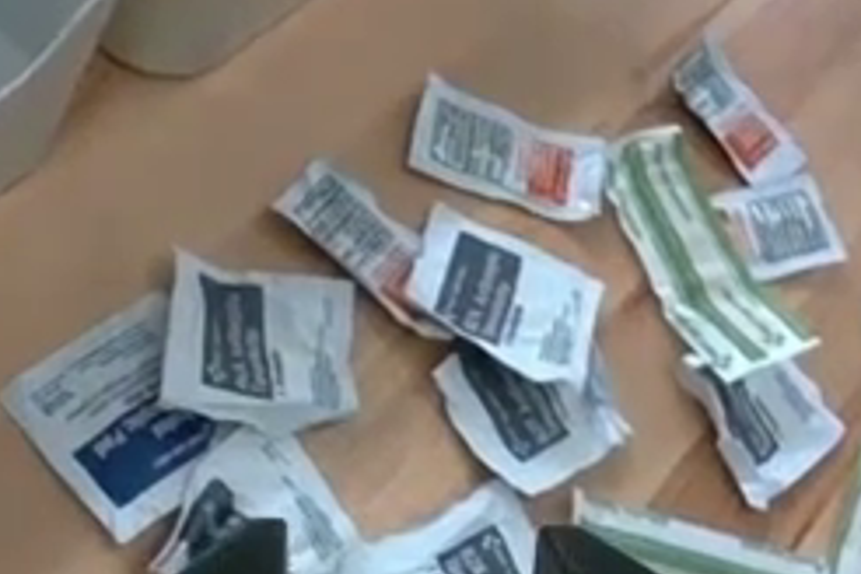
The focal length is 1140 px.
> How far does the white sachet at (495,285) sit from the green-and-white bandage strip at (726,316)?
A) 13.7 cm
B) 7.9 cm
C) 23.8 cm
B) 7.9 cm
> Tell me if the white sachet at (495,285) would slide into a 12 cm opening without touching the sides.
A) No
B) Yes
B) Yes
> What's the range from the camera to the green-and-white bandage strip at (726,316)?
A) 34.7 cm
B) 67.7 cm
A) 34.7 cm
